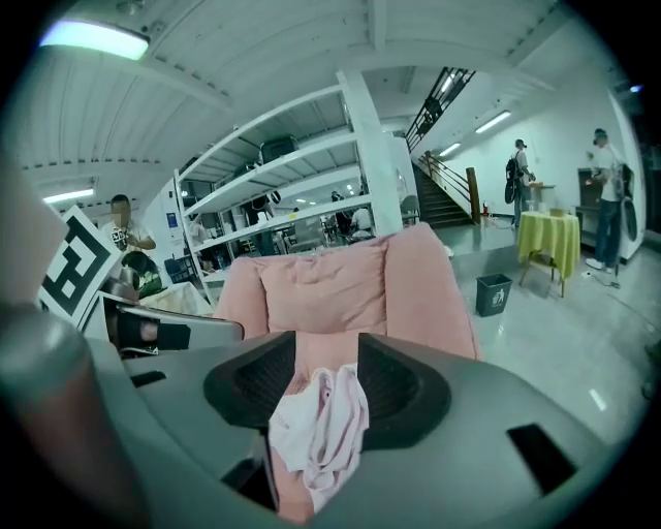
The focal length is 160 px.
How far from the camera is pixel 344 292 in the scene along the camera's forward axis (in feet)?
1.21

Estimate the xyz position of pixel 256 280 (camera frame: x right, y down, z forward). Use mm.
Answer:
(-223, 63, 457)

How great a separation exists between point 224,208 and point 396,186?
202.4 centimetres

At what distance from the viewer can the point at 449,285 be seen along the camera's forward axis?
0.24m

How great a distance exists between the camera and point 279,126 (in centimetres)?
105.4

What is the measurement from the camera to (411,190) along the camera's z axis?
2893 millimetres

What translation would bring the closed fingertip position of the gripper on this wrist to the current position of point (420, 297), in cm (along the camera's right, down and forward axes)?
(18.2, 1.7, 15.9)

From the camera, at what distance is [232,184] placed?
43.33 inches

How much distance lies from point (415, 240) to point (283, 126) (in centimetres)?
146.7

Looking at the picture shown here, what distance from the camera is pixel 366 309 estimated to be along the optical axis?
1.164 ft

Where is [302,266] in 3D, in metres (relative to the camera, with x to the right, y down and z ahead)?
(-0.076, 0.017, 0.442)

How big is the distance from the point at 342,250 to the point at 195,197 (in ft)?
20.94

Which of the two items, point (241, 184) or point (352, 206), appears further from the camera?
point (241, 184)

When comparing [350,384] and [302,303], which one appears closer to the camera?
[350,384]

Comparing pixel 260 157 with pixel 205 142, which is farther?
pixel 205 142

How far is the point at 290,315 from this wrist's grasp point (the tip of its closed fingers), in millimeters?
335

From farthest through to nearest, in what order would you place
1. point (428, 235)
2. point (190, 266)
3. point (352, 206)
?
point (190, 266) > point (352, 206) > point (428, 235)

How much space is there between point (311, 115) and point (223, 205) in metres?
1.37

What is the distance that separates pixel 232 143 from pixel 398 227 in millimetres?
1669

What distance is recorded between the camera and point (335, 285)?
0.38m

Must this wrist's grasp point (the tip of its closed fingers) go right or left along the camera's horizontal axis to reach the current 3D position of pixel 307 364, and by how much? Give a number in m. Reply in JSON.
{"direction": "left", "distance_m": 0.049}

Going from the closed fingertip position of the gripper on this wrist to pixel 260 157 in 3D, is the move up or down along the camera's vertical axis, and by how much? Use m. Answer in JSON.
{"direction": "up", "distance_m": 0.852}

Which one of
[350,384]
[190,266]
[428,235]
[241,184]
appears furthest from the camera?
[190,266]

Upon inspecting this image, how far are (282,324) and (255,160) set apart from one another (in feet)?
6.34

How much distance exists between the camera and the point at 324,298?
380mm

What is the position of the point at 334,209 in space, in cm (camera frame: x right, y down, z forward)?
(3.8, -34.4, 102.0)

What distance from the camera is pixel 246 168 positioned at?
1268mm
